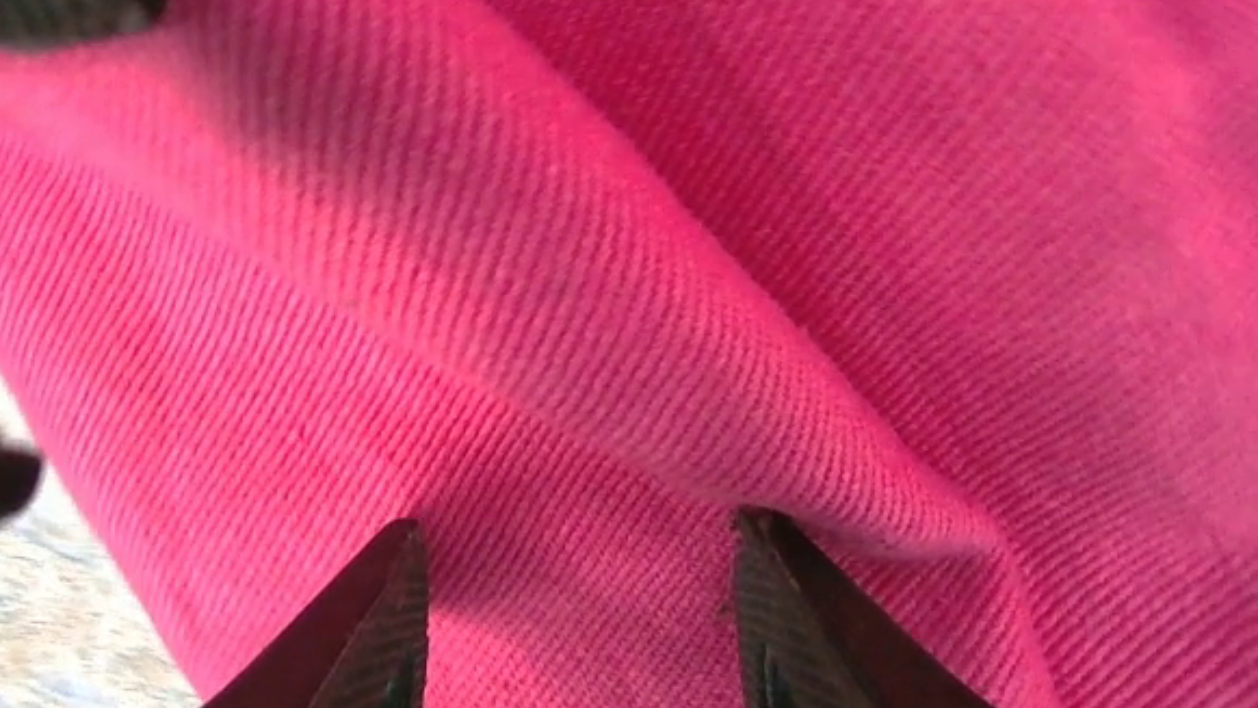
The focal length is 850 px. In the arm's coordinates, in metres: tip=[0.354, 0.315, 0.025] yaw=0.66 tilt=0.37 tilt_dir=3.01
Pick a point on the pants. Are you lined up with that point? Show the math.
Pants: pixel (739, 63)
Going straight down, the gripper lands at: (596, 561)
Error right in the picture: about 0.014 m
Error up in the picture: about 0.055 m
Picture right, in the arm's axes = (cos(yaw), sin(yaw)) = (cos(0.66), sin(0.66)) = (0.790, 0.613)
Picture up, in the arm's axes = (-sin(yaw), cos(yaw)) = (-0.613, 0.790)
Move = error right * picture right + error up * picture up = 0.014 * (0.790, 0.613) + 0.055 * (-0.613, 0.790) = (-0.023, 0.052) m
Target = tip + move = (0.354, 0.315) + (-0.023, 0.052) = (0.331, 0.367) m
Distance to move = sqrt((-0.023)^2 + 0.052^2) = 0.057 m
Lined up (within 0.02 m)? 0.057 >= 0.02, so no
